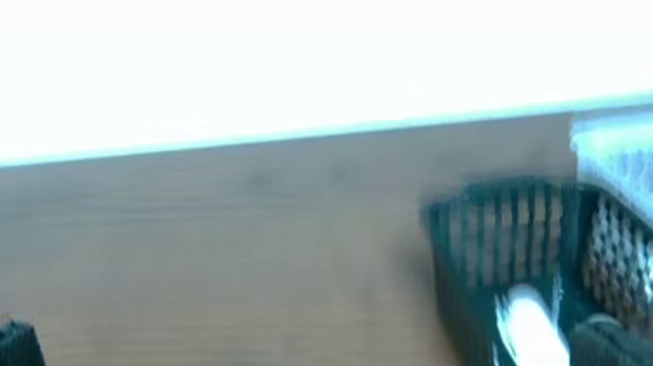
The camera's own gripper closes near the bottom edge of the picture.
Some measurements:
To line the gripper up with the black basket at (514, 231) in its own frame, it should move 15.0cm right and 14.6cm down.
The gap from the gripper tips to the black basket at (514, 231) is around 33.0cm.
